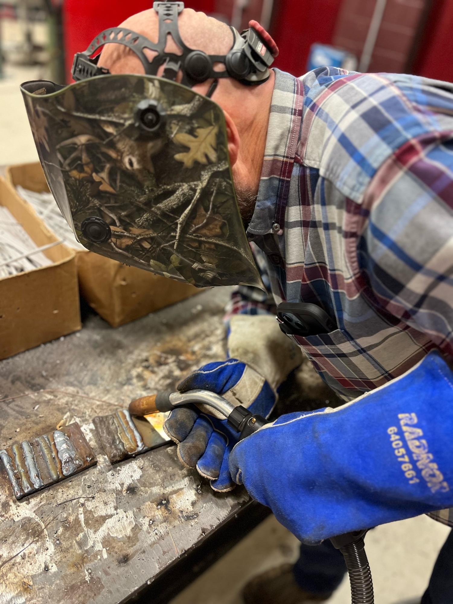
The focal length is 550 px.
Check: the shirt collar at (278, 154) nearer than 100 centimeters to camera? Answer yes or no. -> yes
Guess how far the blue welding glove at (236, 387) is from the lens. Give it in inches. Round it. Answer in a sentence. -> The blue welding glove at (236, 387) has a depth from the camera of 32 inches.
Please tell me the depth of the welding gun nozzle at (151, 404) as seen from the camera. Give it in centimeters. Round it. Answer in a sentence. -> The welding gun nozzle at (151, 404) sits 77 centimeters from the camera.
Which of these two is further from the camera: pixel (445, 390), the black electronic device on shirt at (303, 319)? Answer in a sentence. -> Comparing the black electronic device on shirt at (303, 319) and pixel (445, 390), the more distant object is the black electronic device on shirt at (303, 319).
